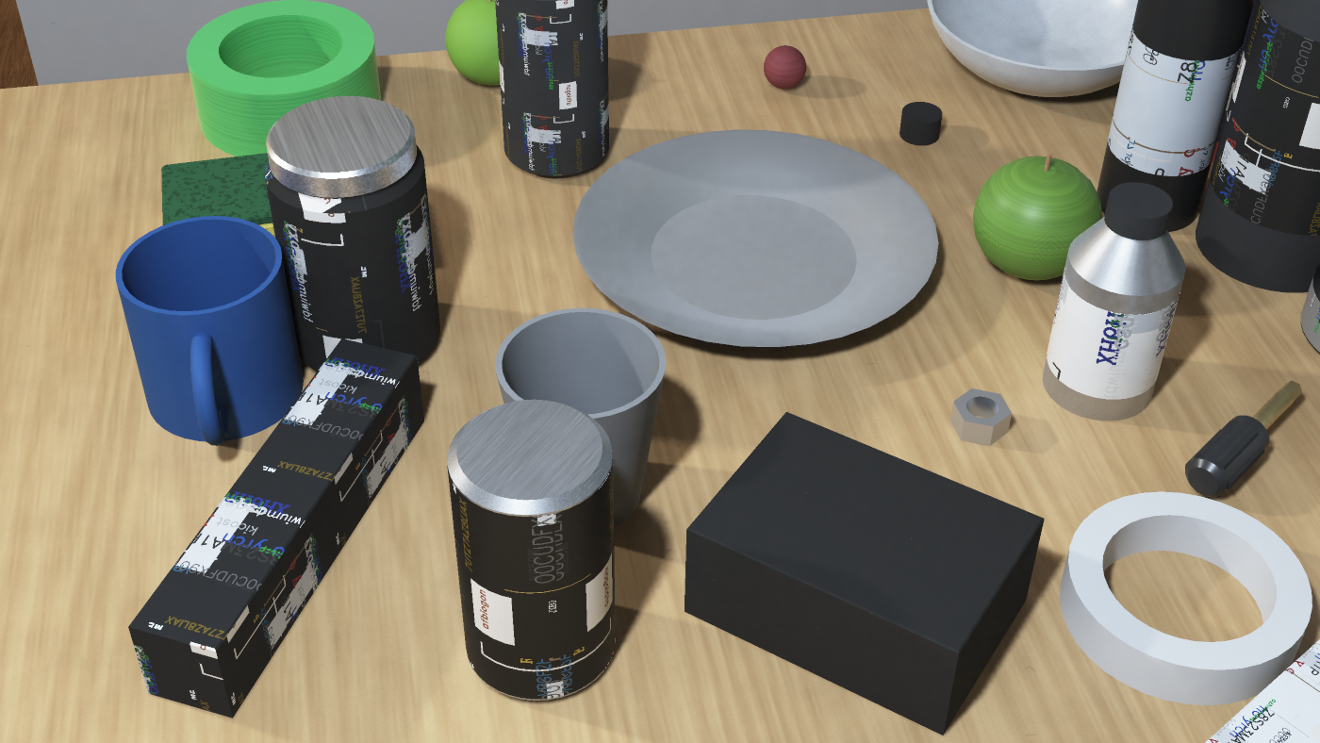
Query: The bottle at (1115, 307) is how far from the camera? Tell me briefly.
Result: 82.6 cm, roughly.
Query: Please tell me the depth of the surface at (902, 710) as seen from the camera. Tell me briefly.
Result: 72.7 cm.
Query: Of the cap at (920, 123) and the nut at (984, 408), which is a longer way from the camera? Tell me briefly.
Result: Looks like the cap.
